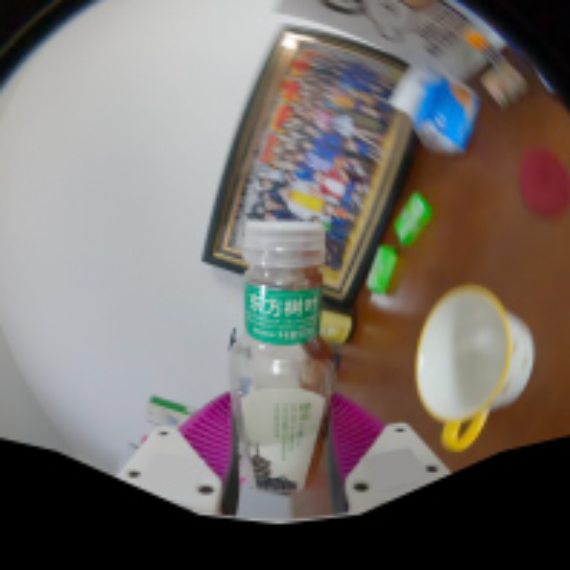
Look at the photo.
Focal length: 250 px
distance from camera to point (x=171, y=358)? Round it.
71cm
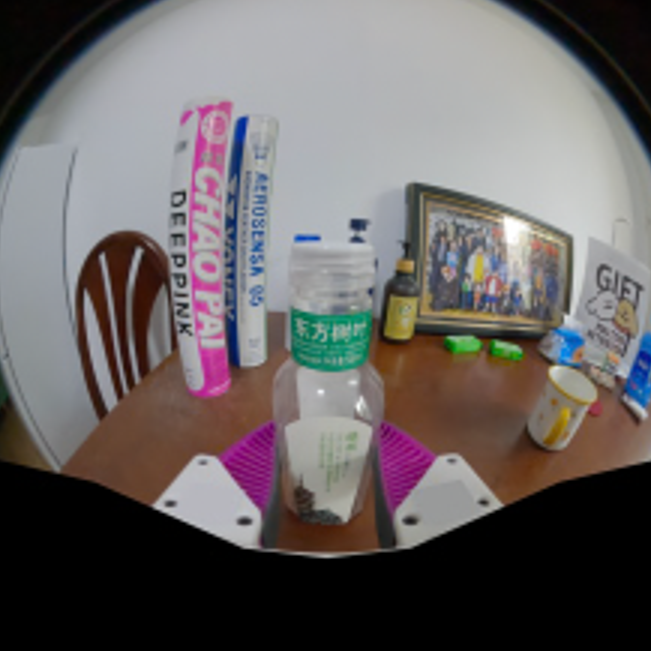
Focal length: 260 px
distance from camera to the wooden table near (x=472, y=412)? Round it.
31cm
